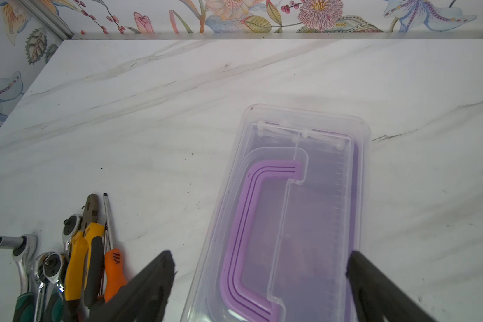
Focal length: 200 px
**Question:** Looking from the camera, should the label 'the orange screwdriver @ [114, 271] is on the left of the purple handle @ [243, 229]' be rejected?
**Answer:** No

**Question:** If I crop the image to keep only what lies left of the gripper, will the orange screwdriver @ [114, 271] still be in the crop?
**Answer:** Yes

